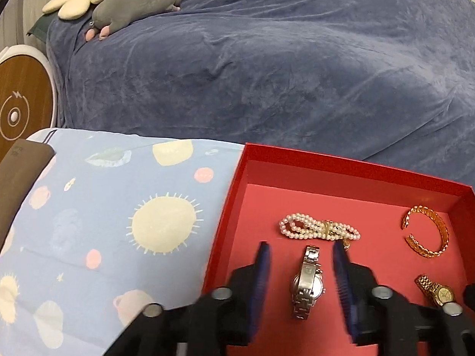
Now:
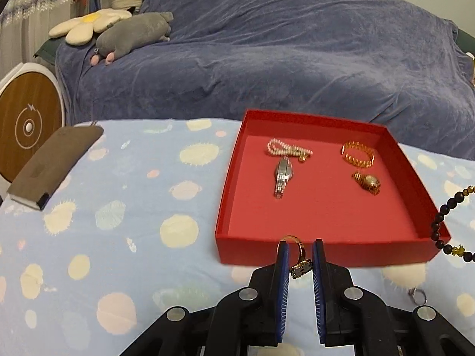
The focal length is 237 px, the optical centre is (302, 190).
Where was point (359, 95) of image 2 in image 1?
[407, 97]
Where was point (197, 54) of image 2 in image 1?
[206, 27]
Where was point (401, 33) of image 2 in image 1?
[451, 25]
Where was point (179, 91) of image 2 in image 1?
[179, 73]
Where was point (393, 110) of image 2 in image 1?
[442, 119]
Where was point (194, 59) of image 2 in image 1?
[200, 34]
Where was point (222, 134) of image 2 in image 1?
[205, 178]
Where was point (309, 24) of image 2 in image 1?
[347, 1]
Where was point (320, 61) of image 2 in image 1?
[361, 47]
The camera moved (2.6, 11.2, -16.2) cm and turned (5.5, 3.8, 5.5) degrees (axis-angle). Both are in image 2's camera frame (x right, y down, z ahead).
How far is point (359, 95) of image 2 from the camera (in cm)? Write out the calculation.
Match in image 1: (407, 97)
Lens distortion: too large to triangulate
Estimated depth ≈ 79.3 cm
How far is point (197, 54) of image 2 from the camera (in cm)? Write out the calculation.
Match in image 1: (206, 27)
Lens distortion: too large to triangulate
Estimated depth ≈ 74.2 cm
